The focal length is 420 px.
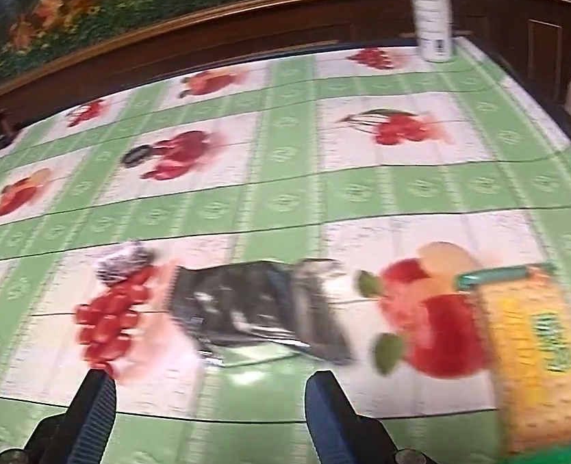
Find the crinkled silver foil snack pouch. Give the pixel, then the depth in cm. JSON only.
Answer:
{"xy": [255, 313], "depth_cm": 19.8}

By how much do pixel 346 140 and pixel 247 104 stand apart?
5.95 inches

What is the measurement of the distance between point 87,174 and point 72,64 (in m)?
0.991

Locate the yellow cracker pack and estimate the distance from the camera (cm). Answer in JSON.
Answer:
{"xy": [541, 357], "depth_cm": 15.6}

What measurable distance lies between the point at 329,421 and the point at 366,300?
133 mm

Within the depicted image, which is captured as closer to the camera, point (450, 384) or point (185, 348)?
point (450, 384)

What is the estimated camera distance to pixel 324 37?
1134 millimetres

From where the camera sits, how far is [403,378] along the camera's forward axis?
0.601ft

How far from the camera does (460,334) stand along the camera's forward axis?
195 mm

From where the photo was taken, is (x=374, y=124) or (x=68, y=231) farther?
(x=374, y=124)

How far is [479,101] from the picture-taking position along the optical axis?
37.8 cm

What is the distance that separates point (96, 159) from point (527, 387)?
0.438m

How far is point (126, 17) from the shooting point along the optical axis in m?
1.122

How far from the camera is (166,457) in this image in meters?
0.169

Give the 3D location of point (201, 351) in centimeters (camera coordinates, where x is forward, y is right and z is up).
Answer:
(21.4, -4.3, -6.3)

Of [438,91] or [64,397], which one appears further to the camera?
[438,91]

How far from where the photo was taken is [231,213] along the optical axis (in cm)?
30.2

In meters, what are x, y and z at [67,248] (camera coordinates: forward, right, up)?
(0.309, -0.175, -0.011)

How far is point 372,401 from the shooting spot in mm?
177
